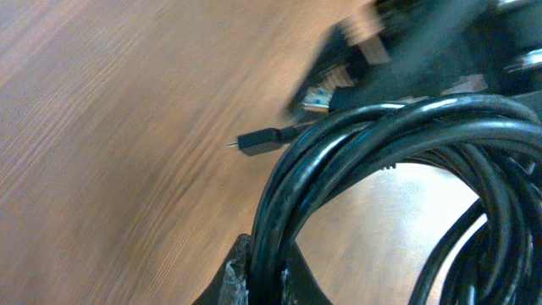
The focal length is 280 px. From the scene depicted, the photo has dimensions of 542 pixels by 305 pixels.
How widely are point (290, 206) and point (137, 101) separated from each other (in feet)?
1.027

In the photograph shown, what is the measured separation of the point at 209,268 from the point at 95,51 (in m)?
0.311

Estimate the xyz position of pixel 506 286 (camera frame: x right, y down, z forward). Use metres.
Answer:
(0.096, 0.055, 0.112)

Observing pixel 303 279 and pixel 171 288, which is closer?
pixel 303 279

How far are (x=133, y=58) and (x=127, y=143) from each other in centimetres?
11.9

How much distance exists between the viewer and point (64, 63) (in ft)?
1.139

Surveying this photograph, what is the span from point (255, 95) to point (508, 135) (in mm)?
282

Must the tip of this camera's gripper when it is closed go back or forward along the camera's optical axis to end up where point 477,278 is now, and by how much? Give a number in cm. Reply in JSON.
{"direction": "forward", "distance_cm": 2.2}

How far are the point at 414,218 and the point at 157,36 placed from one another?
39.2 centimetres

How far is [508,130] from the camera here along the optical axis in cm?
8.8

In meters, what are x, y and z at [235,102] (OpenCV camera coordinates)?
(-0.045, -0.063, 0.340)

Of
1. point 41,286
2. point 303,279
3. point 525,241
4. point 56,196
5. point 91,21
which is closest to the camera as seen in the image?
point 303,279

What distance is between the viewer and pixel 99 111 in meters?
0.326

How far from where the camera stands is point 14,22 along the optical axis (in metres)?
0.365

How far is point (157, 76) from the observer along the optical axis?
1.140ft

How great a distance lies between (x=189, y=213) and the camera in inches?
11.47

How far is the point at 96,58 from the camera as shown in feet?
1.154

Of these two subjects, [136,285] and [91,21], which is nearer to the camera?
[136,285]

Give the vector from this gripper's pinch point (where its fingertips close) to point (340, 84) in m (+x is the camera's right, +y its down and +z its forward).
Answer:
(0.049, -0.082, 0.098)

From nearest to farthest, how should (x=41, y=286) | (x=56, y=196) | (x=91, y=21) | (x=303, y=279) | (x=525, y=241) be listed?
(x=303, y=279)
(x=525, y=241)
(x=41, y=286)
(x=56, y=196)
(x=91, y=21)

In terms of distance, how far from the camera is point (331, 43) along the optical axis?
0.188 m

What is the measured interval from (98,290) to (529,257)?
0.323 meters

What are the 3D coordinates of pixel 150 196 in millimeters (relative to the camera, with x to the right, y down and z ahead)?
(-131, 47, 295)

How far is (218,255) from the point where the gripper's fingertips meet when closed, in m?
0.203

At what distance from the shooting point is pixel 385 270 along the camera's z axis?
28.2 cm

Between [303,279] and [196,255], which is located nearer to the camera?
[303,279]

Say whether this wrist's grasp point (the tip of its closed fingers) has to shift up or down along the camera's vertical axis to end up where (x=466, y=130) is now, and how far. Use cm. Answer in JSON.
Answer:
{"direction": "up", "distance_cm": 4.1}
